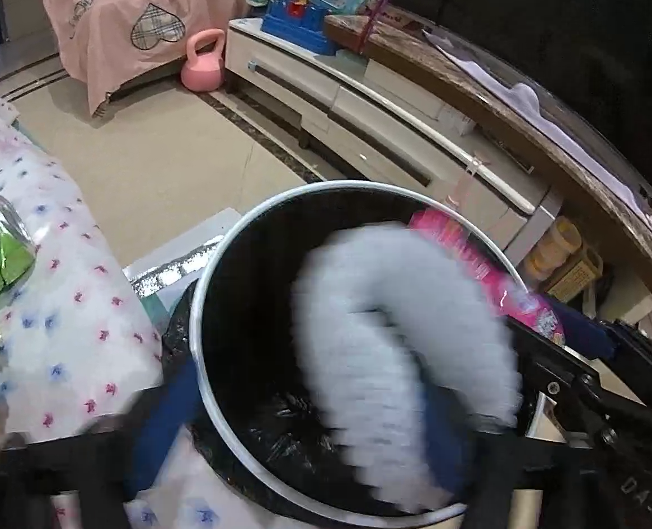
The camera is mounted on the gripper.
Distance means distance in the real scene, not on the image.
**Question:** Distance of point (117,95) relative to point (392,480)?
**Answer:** About 1552 mm.

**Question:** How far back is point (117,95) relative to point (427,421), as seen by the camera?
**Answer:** About 1030 mm.

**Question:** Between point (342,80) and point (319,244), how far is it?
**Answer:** About 764 mm.

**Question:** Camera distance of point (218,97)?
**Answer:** About 1202 mm.

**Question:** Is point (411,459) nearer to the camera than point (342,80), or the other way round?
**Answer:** Point (411,459).

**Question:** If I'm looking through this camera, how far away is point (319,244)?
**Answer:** About 237 mm.

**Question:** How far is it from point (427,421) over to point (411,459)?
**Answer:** About 13 mm.

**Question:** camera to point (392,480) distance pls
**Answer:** About 88 mm.

